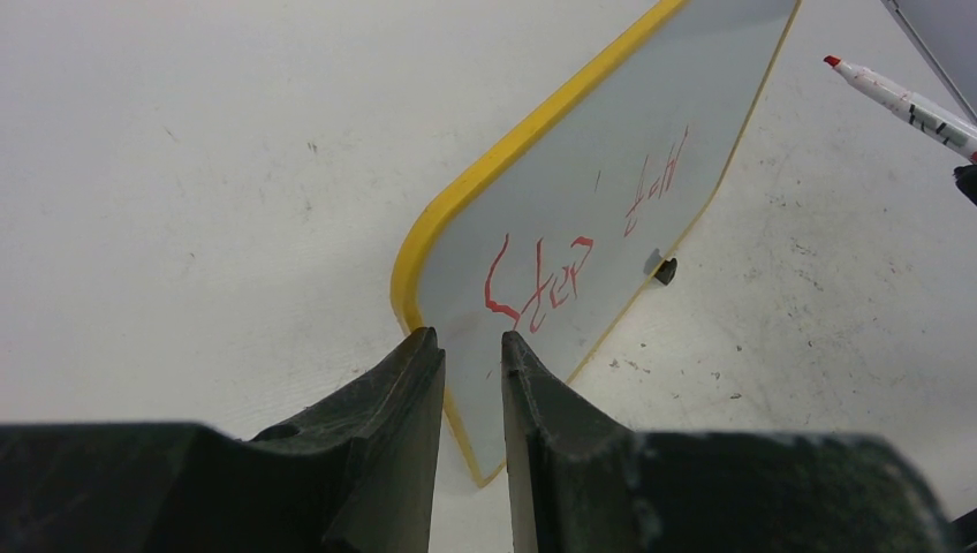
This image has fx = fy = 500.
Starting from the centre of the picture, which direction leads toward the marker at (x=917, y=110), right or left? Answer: right
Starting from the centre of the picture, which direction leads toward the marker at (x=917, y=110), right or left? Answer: right
